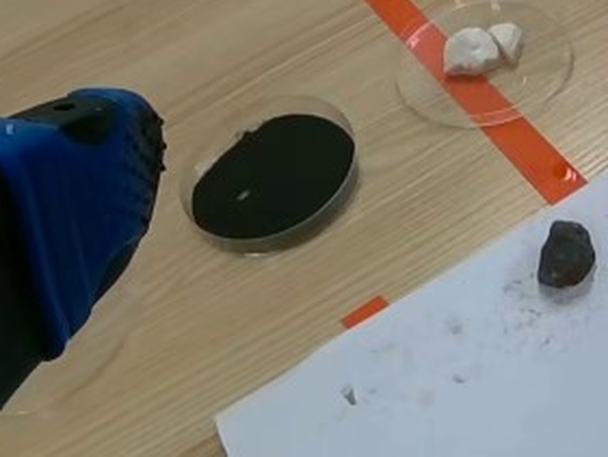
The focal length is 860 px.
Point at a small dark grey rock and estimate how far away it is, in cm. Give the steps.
Position in the image: (565, 256)
Edge pixels: (559, 289), (576, 224)
Span in the image = sqrt((576 - 559)**2 + (289 - 224)**2) = 67 px
Actual span ~ 2.7 cm
Depth = focal length * actual span / span in the image = 860 * 2.7 / 67 = 34.7 cm
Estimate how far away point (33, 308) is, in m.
0.093
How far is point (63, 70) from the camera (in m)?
0.521
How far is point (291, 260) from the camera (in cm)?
38.6
